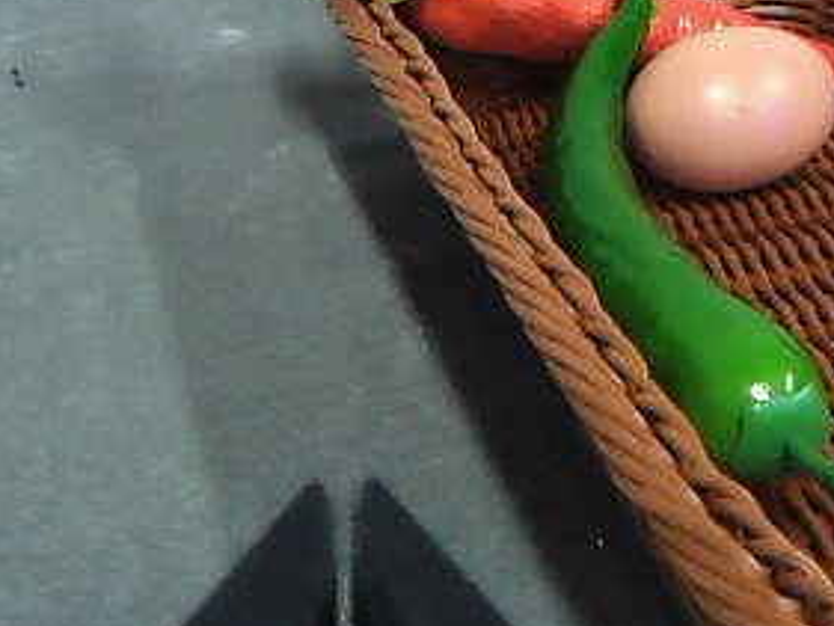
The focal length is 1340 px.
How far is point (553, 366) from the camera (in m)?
0.242
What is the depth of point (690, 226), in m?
0.362
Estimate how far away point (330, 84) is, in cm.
47.1
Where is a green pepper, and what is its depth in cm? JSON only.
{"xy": [743, 378], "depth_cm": 25.8}
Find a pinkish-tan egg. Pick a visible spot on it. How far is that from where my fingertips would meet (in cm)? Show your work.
Where the fingertips would meet: pixel (356, 518), depth: about 12.3 cm
Pinkish-tan egg: pixel (728, 111), depth: about 35.3 cm
Forward = object depth - fingertip depth = 35.3 - 12.3 = 23.0 cm
Right of the fingertips: about 9.9 cm
Down from the fingertips: about -5.1 cm
Straight-line distance = sqrt(forward^2 + right^2 + down^2) = sqrt(23.0^2 + 9.9^2 + (-5.1)^2) = 25.6 cm
